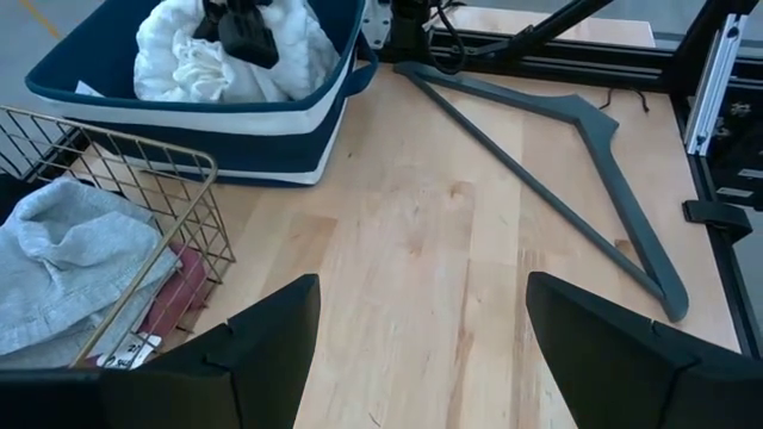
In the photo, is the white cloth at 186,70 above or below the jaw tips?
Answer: The white cloth at 186,70 appears above the jaw tips in the photo.
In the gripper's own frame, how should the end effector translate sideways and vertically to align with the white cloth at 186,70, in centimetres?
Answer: Move 20.6 cm left and 6.3 cm up.
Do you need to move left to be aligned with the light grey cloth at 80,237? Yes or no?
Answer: Yes.
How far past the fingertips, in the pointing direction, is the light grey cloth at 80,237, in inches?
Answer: Around 6.8 in to go.
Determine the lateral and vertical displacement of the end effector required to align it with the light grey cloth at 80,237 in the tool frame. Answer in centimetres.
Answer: Go 24.4 cm left and 5.9 cm down.
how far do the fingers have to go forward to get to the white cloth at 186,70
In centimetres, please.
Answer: Approximately 30.7 cm.
